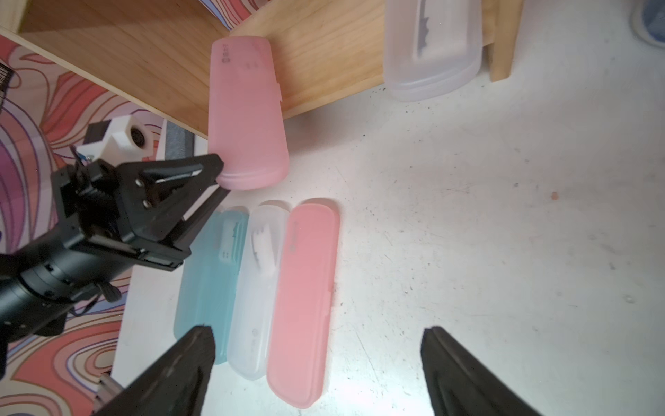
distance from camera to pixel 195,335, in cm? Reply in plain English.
Approximately 9 centimetres.
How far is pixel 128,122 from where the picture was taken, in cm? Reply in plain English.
I'd estimate 23 centimetres.
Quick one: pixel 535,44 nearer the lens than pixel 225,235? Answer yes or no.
yes
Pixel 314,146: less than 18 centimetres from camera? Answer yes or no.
no
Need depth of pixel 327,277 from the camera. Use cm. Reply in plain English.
Pixel 327,277 sits about 28 centimetres away.
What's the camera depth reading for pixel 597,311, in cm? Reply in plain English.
Somewhere near 17 centimetres.
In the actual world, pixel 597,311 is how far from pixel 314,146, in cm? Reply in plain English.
That's roughly 32 centimetres.
